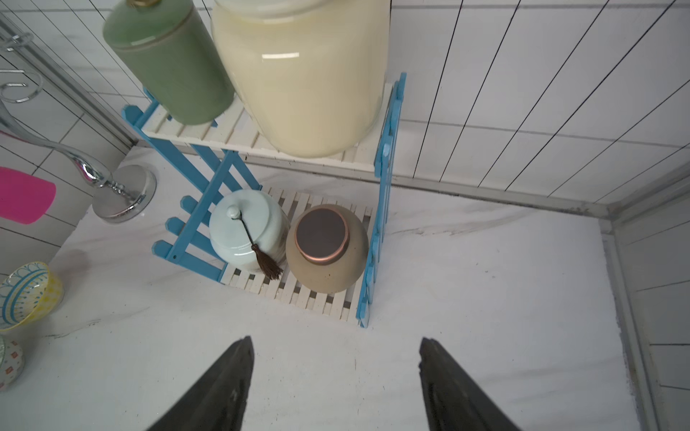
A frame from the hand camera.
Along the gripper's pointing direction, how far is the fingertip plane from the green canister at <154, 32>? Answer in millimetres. 171 millimetres
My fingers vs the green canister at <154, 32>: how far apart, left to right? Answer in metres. Left: 0.148 metres
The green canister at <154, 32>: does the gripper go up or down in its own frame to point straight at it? Up
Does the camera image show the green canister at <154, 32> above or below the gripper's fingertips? Above
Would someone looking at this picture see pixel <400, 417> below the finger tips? Yes
